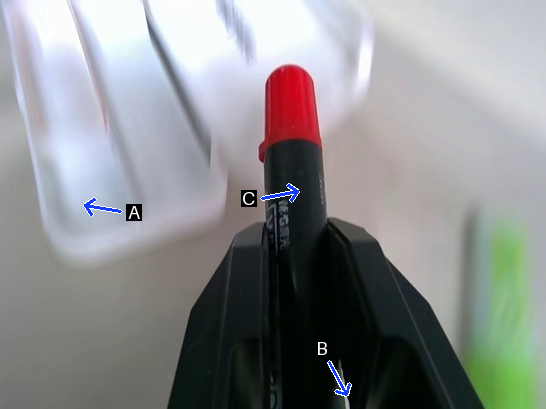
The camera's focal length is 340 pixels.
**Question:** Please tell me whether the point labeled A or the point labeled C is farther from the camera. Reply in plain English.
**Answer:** The farther one is the point labeled A.

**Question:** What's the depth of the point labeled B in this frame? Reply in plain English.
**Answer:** I'd estimate 69 mm.

